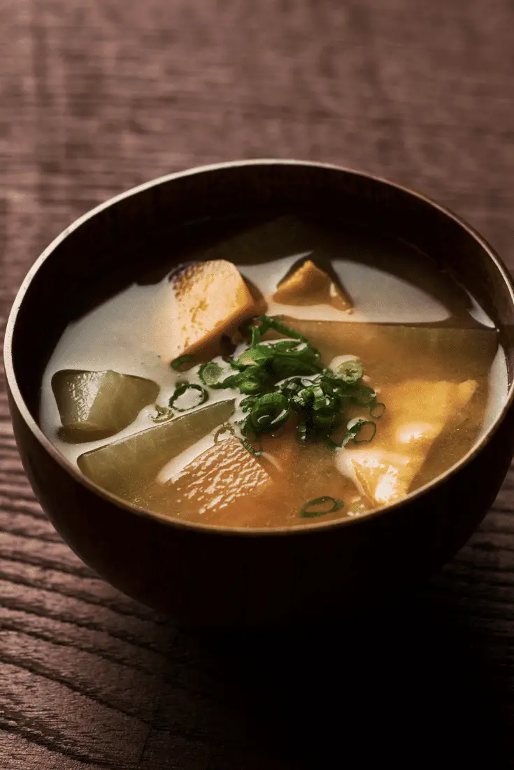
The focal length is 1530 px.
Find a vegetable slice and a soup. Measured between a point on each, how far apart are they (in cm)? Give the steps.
Vegetable slice: at (150, 450), depth ≈ 32.8 cm
Soup: at (275, 378), depth ≈ 34.2 cm
Gap across the image ≈ 3.1 cm
Depth gap = 34.2 - 32.8 = 1.4 cm
Distance = √(gap across the image² + depth gap²) = √(3.1² + 1.4²) = 3.4 cm
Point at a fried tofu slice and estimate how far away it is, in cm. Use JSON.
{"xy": [408, 434], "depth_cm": 33.0}
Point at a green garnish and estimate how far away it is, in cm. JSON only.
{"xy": [288, 393], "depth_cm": 33.5}
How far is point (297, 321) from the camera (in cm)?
35.8
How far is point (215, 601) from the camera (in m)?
0.302
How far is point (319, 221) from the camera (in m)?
0.376
